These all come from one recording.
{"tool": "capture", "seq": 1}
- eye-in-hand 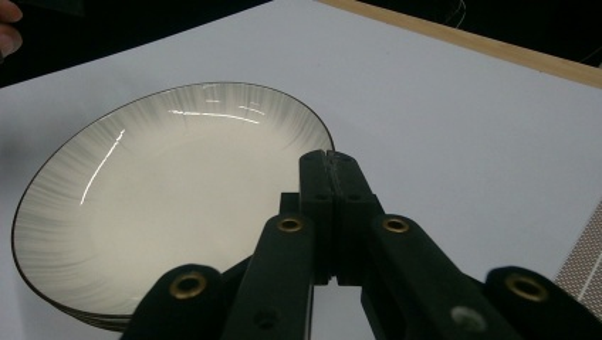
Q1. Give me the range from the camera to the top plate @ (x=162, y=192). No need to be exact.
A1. 220 mm

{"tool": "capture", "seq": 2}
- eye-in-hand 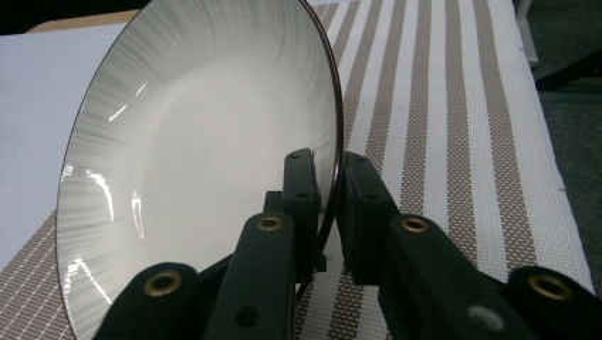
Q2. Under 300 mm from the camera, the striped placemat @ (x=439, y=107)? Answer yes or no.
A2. Yes

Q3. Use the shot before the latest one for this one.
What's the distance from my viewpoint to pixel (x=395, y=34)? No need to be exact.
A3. 409 mm

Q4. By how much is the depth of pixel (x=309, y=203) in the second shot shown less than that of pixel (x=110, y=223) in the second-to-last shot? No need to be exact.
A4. 121 mm

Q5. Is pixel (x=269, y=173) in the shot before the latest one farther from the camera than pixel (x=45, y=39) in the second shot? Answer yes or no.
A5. No

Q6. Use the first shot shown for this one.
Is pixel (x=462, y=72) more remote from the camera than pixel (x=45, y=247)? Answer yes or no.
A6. Yes

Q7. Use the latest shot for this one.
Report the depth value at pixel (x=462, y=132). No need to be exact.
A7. 176 mm

